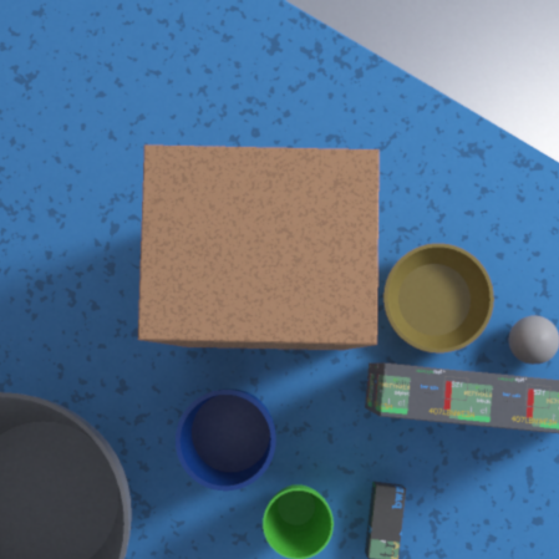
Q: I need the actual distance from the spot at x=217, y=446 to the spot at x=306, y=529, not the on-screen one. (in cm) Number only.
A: 9.9
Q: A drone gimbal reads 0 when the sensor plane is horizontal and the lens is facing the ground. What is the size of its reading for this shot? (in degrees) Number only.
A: 5
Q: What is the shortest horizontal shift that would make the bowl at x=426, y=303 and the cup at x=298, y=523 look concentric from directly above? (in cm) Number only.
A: 20.5
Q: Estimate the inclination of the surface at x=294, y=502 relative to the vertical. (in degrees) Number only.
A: 90
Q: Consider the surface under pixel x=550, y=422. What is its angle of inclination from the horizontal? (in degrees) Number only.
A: 0
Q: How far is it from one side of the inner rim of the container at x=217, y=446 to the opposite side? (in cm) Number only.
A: 6.8
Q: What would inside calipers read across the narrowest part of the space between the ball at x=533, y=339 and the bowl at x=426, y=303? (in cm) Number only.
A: 2.1
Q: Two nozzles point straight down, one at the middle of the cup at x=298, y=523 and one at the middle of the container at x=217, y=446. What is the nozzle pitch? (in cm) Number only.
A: 8.1
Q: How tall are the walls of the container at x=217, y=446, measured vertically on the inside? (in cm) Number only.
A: 7.1
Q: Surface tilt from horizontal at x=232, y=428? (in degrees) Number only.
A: 0
